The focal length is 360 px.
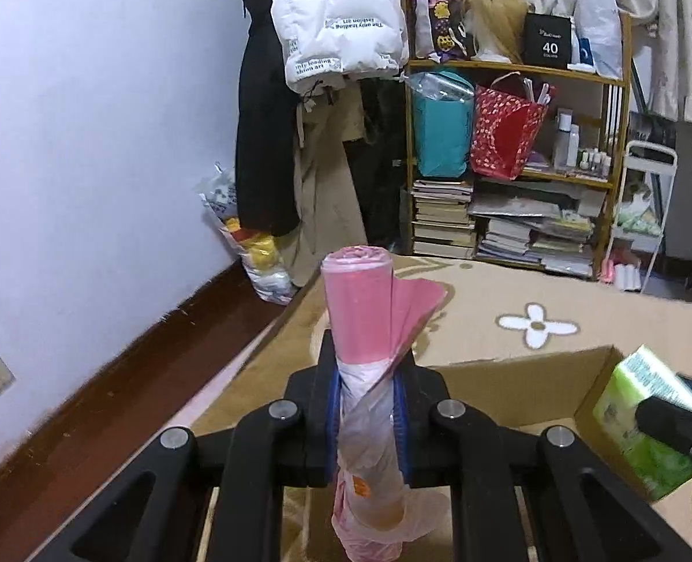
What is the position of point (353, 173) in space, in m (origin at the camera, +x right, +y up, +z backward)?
(0.022, 0.342, -1.101)

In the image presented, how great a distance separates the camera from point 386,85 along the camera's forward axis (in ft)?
3.492

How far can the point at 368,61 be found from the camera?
0.671 meters

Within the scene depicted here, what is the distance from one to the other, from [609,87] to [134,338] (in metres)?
1.761

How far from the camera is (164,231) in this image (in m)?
0.998

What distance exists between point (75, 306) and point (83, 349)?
13.5 cm

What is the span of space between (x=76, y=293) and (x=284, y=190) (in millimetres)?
693

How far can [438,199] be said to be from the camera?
3.567 ft

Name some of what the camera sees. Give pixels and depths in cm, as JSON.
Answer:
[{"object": "cluttered shelf", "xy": [515, 161], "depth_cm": 88.8}]

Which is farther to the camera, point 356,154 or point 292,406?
point 356,154

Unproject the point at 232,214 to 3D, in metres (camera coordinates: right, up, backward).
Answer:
(-0.355, 0.201, -1.060)

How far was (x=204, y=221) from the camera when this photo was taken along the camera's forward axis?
1.126 meters

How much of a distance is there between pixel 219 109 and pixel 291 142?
328 mm

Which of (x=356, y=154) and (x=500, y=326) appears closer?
(x=500, y=326)

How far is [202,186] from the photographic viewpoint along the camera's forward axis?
1.031m

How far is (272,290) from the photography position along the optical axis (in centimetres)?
123.3

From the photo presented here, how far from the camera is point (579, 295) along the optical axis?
463 mm

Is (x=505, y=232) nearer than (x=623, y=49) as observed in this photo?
No
